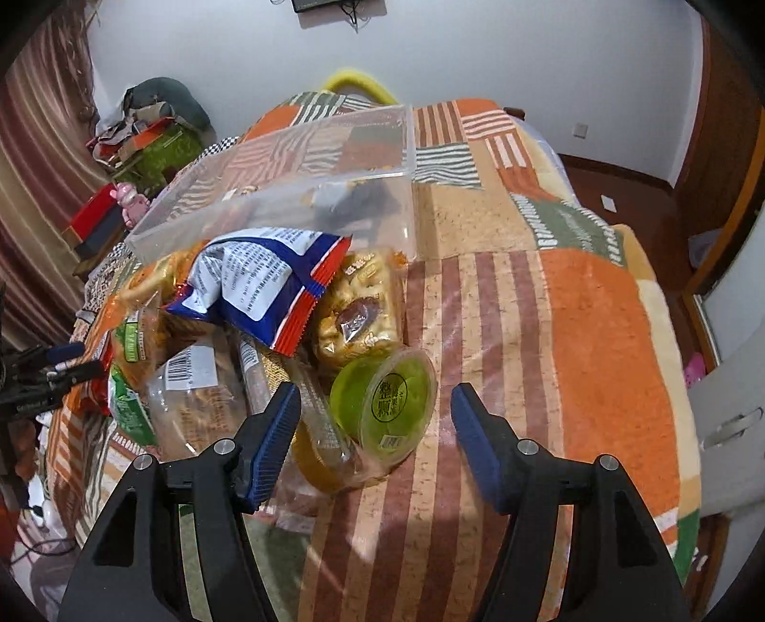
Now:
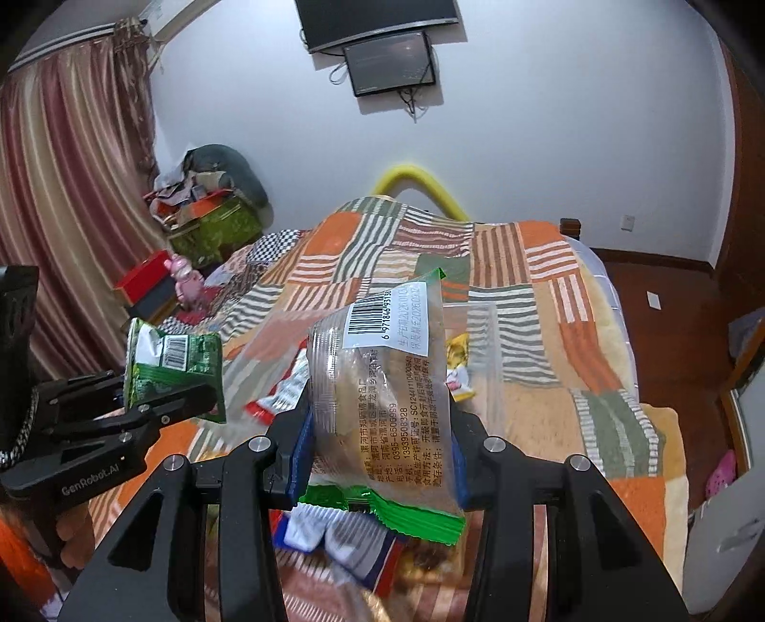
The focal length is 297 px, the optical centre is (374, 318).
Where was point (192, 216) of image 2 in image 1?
[135, 148]
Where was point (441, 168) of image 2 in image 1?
[384, 73]
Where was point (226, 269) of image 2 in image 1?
[171, 188]
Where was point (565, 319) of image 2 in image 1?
[503, 165]
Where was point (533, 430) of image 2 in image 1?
[465, 206]
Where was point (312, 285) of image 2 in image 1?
[250, 167]
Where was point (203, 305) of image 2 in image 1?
hidden
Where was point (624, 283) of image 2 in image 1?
[576, 185]
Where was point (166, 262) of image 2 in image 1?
[112, 192]
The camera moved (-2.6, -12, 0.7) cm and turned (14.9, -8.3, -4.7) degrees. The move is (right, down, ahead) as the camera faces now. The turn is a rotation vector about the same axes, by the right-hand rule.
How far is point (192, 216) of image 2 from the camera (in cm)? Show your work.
Same point in image 1: (135, 148)
Lens distortion: too large to triangulate
Estimated depth ≈ 130.5 cm
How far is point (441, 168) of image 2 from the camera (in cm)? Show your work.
Same point in image 1: (384, 73)
Lens distortion: too large to triangulate
Estimated depth ≈ 131.8 cm
